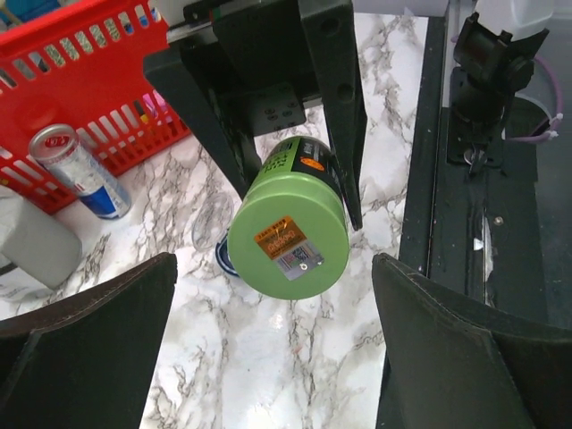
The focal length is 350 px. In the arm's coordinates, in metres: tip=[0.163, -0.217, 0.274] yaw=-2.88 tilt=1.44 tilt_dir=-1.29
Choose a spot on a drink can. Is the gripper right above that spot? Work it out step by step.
Drink can: pixel (58, 149)
Going straight down, the gripper lands at: (273, 262)
Offset right in the image ≈ -0.256 m
Offset up in the image ≈ 0.199 m
Image right, in the arm's axes = (cos(yaw), sin(yaw)) = (cos(-2.88), sin(-2.88)) = (-0.966, -0.259)
Image up, in the arm's axes = (-sin(yaw), cos(yaw)) = (0.259, -0.966)
Move = offset right × image right + offset up × image up = -0.256 × (-0.966, -0.259) + 0.199 × (0.259, -0.966) = (0.299, -0.126) m
Target = tip + move = (0.163, -0.217) + (0.299, -0.126) = (0.462, -0.343) m
Length of the move = √(0.299² + (-0.126)²) = 0.324 m
Lined up (within 0.02 m)? 0.324 ≥ 0.02, so no
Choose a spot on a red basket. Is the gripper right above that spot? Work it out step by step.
Red basket: pixel (72, 63)
Going straight down, the gripper lands at: (273, 262)
Offset right in the image ≈ -0.226 m
Offset up in the image ≈ 0.265 m
Image right, in the arm's axes = (cos(yaw), sin(yaw)) = (cos(-2.88), sin(-2.88)) = (-0.966, -0.259)
Image up, in the arm's axes = (-sin(yaw), cos(yaw)) = (0.259, -0.966)
Move = offset right × image right + offset up × image up = -0.226 × (-0.966, -0.259) + 0.265 × (0.259, -0.966) = (0.287, -0.197) m
Target = tip + move = (0.163, -0.217) + (0.287, -0.197) = (0.450, -0.414) m
Length of the move = √(0.287² + (-0.197)²) = 0.348 m
Lined up (within 0.02 m)? 0.348 ≥ 0.02, so no
